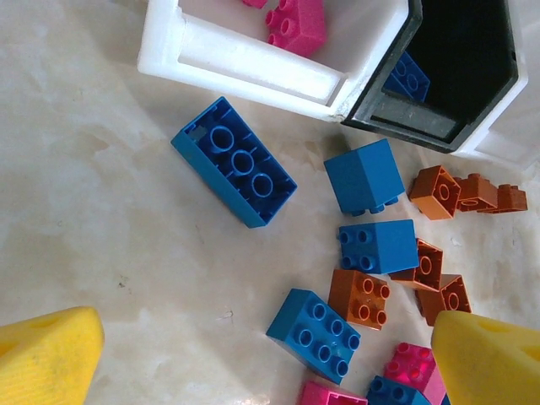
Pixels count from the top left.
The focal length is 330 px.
Question: Camera's view: is leftward or rightward the way to push the blue lego located at (220,147) so it ends up touching the blue brick located at (306,326)?
Answer: rightward

Question: If you numbered the blue lego located at (220,147) and the blue brick located at (306,326) from right to left, which would get number 1: the blue lego located at (220,147) or the blue brick located at (306,326)?
Answer: the blue brick

Question: Suppose the image is a map with north at the top. Is the blue brick located at (306,326) north of the pink brick located at (295,24)?
Answer: no

